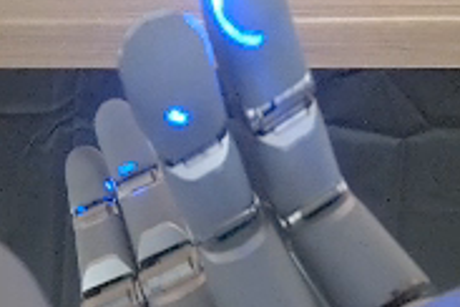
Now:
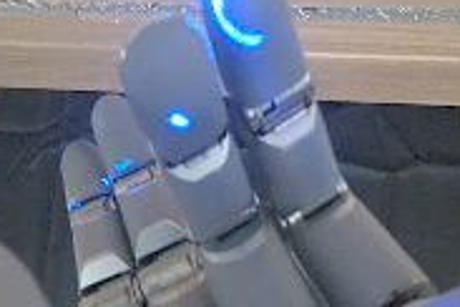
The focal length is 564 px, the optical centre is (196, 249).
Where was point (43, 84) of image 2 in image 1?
[57, 63]
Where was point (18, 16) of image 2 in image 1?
out of view
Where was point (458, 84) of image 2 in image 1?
out of view
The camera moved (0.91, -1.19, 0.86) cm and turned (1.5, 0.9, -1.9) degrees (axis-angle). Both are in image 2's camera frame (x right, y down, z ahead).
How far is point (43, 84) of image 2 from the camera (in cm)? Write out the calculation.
In image 1: (57, 63)
Lens distortion: small, but non-square pixels can throw off triangulation
Depth by eye ≈ 64.8 cm
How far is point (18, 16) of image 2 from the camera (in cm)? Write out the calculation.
In image 1: out of view, so can't triangulate
Depth by eye ≈ 43.7 cm
